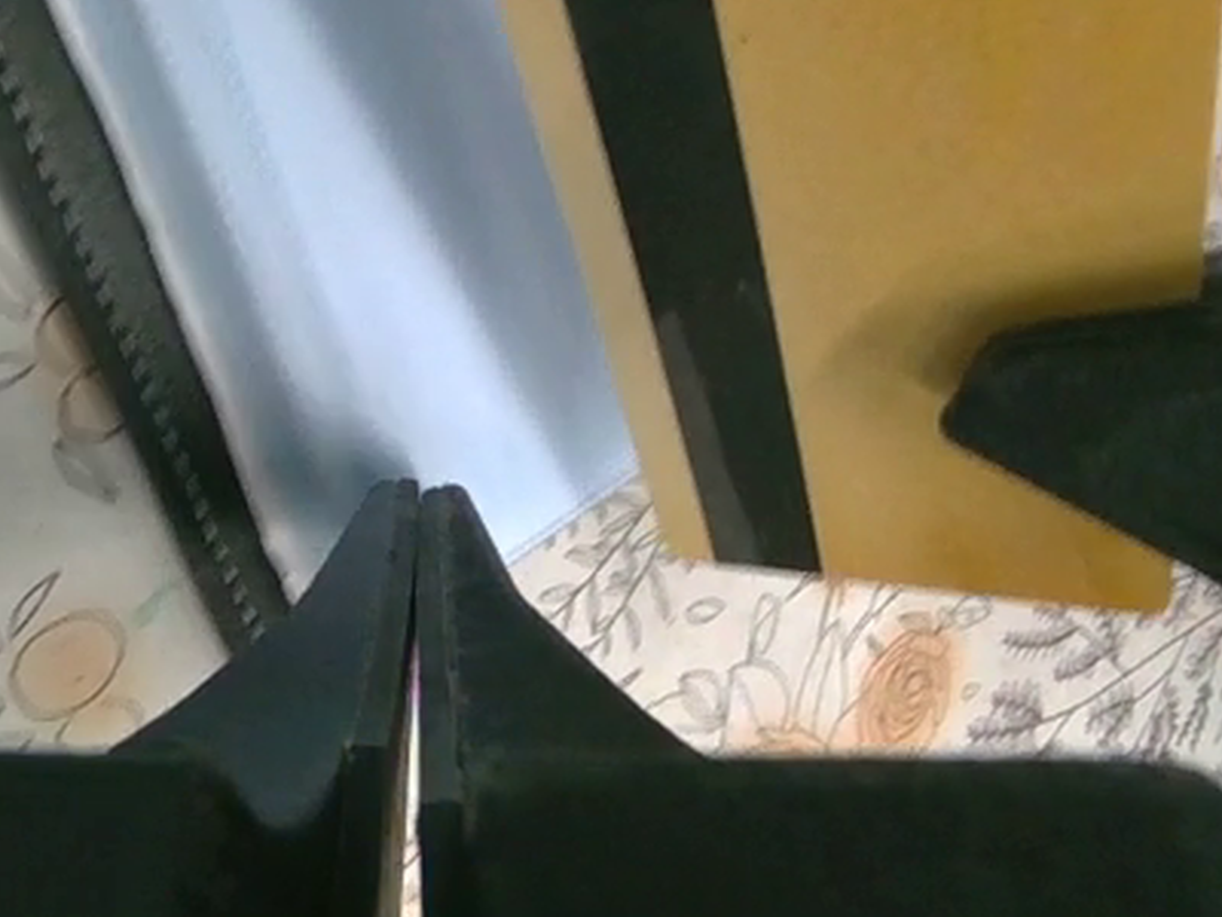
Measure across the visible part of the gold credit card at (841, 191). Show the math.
Actual size ≈ 5.3 cm
Opposite edges: (551, 165), (1202, 224)
Apparent size = sqrt((1202 - 551)^2 + (224 - 165)^2) = 654 px
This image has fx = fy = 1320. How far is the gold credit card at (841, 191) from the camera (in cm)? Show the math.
Distance = focal length * actual size / apparent size = 1320 * 5.3 / 654 = 10.7 cm
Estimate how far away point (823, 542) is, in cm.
14.3
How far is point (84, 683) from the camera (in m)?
0.146
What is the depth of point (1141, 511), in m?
0.115
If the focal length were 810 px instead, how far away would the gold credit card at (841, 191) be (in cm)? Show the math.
Distance = focal length * actual size / apparent size = 810 * 5.3 / 654 = 6.6 cm
